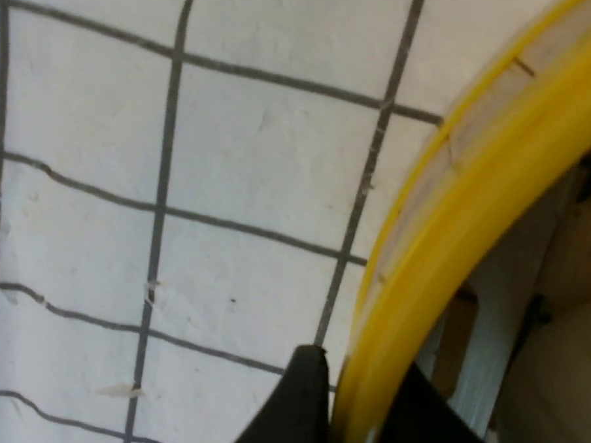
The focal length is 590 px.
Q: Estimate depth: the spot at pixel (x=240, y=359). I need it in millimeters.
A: 166
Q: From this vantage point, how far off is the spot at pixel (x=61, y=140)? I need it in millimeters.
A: 156
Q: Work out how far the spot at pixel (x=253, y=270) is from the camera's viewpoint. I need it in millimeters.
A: 155
